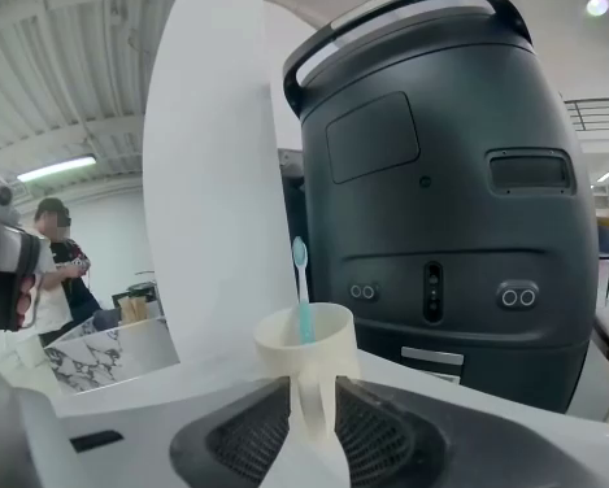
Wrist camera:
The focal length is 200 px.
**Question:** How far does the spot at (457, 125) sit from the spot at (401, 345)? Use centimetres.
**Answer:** They're about 34.0 centimeters apart.

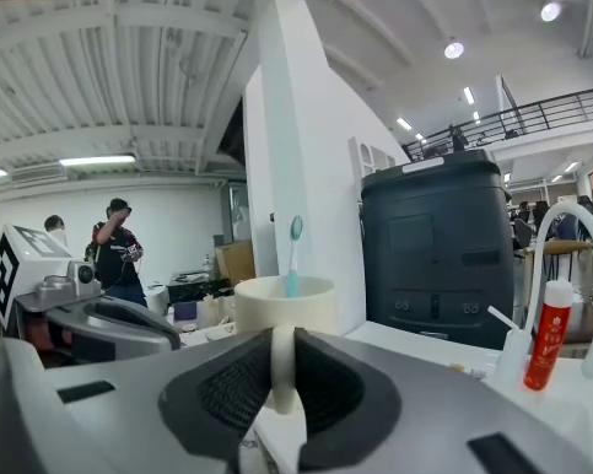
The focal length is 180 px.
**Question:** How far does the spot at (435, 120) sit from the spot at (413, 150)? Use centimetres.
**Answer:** They're about 113.3 centimeters apart.

